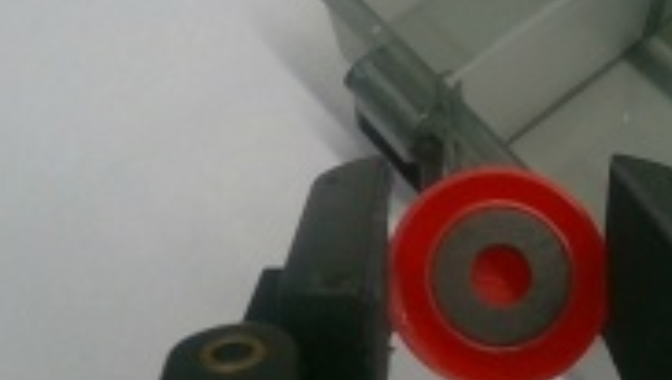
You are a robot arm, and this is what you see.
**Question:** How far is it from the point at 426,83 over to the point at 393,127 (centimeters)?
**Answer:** Best guess: 1.6 cm.

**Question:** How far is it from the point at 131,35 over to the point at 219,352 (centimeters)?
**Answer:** Best guess: 16.7 cm.

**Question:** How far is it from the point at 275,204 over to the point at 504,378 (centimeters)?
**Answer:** Best guess: 11.4 cm.

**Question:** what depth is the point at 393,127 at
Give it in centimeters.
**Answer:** The camera is 16.7 cm from the point at 393,127.

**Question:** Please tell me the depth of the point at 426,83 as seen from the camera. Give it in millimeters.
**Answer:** That's 154 mm.

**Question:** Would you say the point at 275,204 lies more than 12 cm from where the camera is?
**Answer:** Yes

